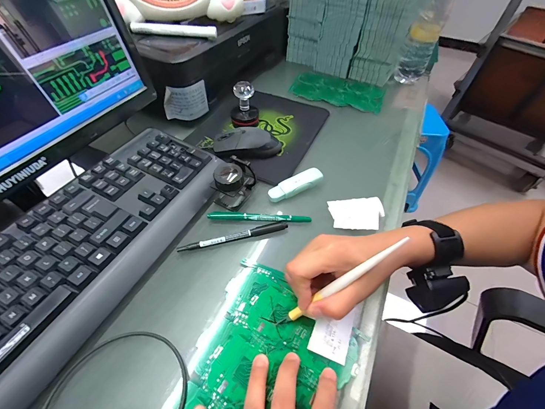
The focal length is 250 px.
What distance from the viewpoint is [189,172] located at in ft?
1.203

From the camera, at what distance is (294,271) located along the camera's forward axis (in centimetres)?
23.1

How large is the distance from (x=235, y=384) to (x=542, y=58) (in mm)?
1527

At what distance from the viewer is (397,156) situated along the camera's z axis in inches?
17.58

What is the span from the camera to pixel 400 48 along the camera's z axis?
1.904ft

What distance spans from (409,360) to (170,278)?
1.406ft

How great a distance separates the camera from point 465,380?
41.1 cm

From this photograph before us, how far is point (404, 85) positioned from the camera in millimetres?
631

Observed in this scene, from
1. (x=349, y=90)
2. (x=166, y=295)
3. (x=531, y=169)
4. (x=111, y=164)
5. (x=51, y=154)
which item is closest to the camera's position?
(x=166, y=295)

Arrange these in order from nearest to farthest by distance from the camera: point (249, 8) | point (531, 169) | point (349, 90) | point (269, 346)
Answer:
point (269, 346) < point (249, 8) < point (349, 90) < point (531, 169)

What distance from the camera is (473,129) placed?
1605 millimetres

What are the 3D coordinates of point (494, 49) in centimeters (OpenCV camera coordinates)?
(90.4, -62.8, 103.6)

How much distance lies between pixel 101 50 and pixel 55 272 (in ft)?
0.937

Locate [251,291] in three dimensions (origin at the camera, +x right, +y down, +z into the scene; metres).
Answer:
(-0.023, 0.096, 0.282)

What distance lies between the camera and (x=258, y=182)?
1.302 feet

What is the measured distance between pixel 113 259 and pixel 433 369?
0.505 meters

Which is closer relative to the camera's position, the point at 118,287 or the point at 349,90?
the point at 118,287

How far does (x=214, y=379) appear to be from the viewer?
0.751ft

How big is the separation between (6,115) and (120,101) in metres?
0.354

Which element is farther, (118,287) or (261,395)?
(118,287)

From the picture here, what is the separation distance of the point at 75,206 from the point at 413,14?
2.274 ft

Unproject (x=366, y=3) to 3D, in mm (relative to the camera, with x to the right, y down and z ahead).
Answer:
(194, -413, 523)

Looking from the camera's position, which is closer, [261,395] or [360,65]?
[261,395]
